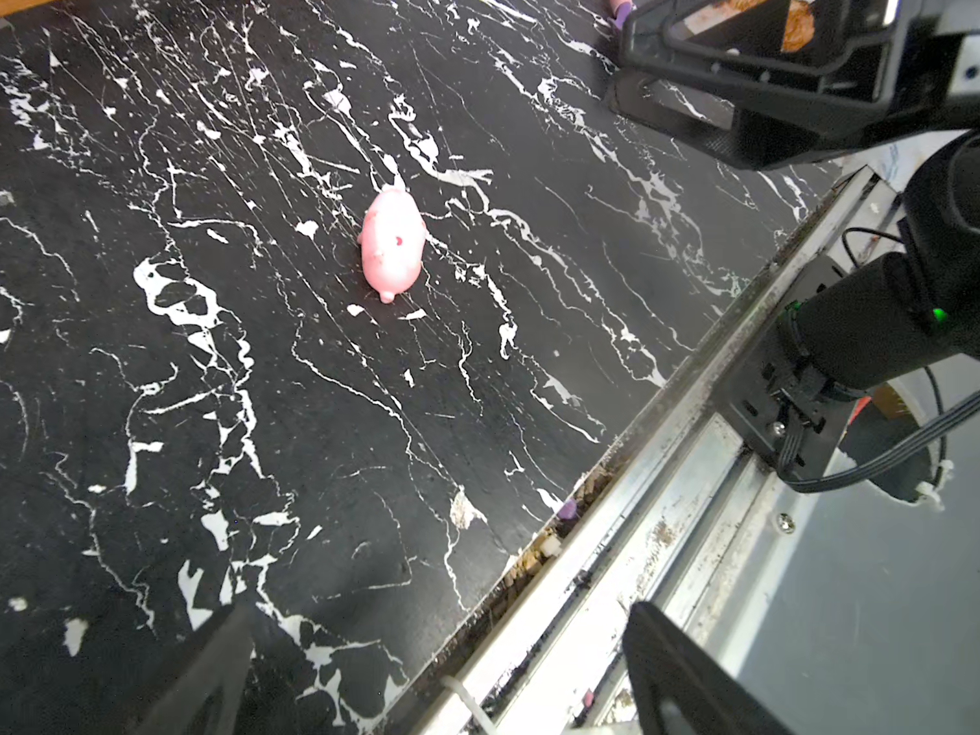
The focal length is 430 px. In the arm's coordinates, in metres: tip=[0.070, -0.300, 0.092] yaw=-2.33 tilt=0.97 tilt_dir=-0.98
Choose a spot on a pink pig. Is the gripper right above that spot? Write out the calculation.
Pink pig: at (395, 231)
Spot straight below the gripper: (373, 620)
Error right in the image ~ -0.006 m (measured parallel to the ground, though from here the point appears right of the landing spot)
Error up in the image ~ 0.154 m
Image right, in the arm's axes = (cos(yaw), sin(yaw)) = (cos(-2.33), sin(-2.33)) = (-0.688, -0.725)
Image up, in the arm's axes = (-sin(yaw), cos(yaw)) = (0.725, -0.688)
Move = error right * image right + error up * image up = -0.006 * (-0.688, -0.725) + 0.154 * (0.725, -0.688) = (0.116, -0.102) m
Target = tip + move = (0.070, -0.300) + (0.116, -0.102) = (0.186, -0.402) m
Length of the move = sqrt(0.116**2 + (-0.102)**2) = 0.154 m
Lined up (within 0.02 m)? 0.154 >= 0.02, so no
